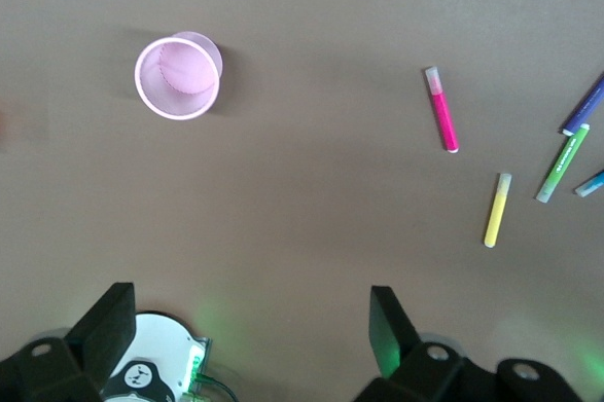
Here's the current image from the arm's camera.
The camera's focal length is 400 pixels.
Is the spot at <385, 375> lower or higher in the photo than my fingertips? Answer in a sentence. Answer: The spot at <385, 375> is lower in the photo.
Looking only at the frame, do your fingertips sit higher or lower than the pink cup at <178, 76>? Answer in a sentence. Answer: The fingertips are lower in the frame.
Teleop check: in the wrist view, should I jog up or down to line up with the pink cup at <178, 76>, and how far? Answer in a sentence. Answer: You need 13.9 cm up.
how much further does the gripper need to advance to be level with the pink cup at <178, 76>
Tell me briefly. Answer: 36.9 cm ahead.
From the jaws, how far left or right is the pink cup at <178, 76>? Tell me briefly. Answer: Just about 12.0 cm left.
